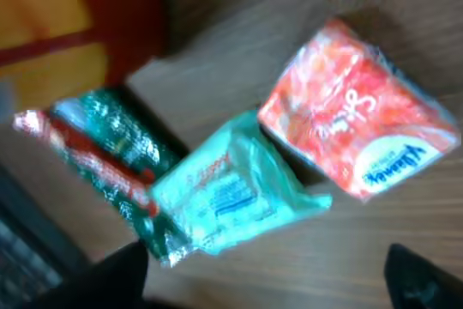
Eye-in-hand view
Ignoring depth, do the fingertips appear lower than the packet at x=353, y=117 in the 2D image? Yes.
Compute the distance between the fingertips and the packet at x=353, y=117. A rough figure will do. Approximately 3 inches.
